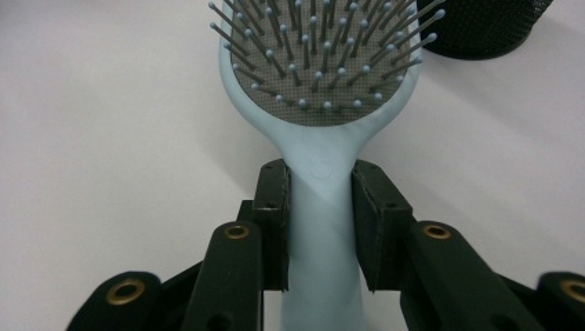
> Distance from pixel column 444, row 76 to pixel column 181, row 188, in inches? Return JSON.
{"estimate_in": 6.3}
> farther from camera: pixel column 324, row 221 than pixel column 189, row 40? Return JSON.
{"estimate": false}
> If you measured straight from pixel column 148, row 163 to pixel column 509, row 133 with a ruler, what would you get, in inches? Return JSON.
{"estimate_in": 7.5}
> At what distance from the camera does pixel column 444, row 76 appear, in inches? Return JSON.
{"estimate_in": 6.9}
